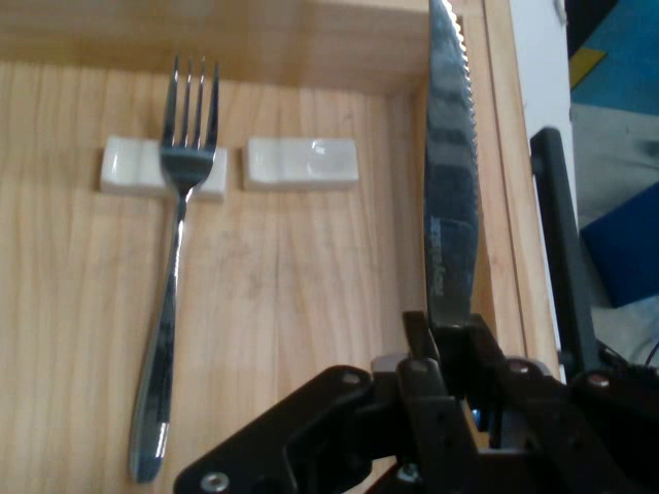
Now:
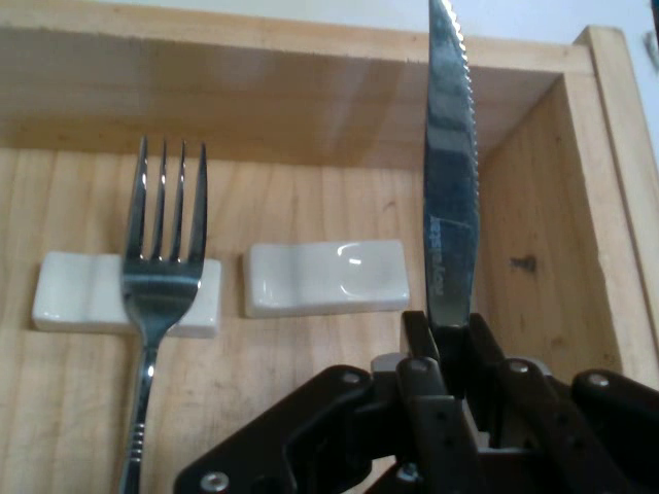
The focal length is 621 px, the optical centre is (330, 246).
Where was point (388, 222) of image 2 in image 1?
[348, 129]
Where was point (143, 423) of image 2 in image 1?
[176, 255]
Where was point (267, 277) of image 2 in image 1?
[259, 161]
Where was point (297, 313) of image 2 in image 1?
[280, 188]
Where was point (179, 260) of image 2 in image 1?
[199, 146]
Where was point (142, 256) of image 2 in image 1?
[174, 141]
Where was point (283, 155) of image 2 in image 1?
[271, 77]
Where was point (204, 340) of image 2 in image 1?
[216, 204]
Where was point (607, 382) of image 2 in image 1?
on the gripper
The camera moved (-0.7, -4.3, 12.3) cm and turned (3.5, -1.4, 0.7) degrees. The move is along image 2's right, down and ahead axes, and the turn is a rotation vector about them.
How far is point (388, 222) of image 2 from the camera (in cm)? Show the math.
Same point in image 1: (348, 129)
Lens distortion: small
Corrected for the turn = (348, 129) rotated by (-3.5, 1.4, -0.7) degrees = (362, 167)
Disparity in y = 167 - 222 = -55 px
Pixels from centre = 167 - 246 = -79 px
Depth = (focal length · move down - pixels from centre · move ahead) / disparity = (621 · (-4.3) - (-79) · 12.3) / (-55) = (-2670.3 - (-971.7)) / (-55) = -1698.6 / (-55) = 30.9 cm
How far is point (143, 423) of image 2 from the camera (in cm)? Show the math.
Same point in image 1: (176, 255)
Lens distortion: small
Corrected for the turn = (176, 255) rotated by (-3.5, 1.4, -0.7) degrees = (192, 295)
Disparity in y = 295 - 423 = -128 px
Pixels from centre = 295 - 246 = 49 px
Depth = (focal length · move down - pixels from centre · move ahead) / disparity = (621 · (-4.3) - 49 · 12.3) / (-128) = (-2670.3 - 602.7) / (-128) = -3273 / (-128) = 25.6 cm
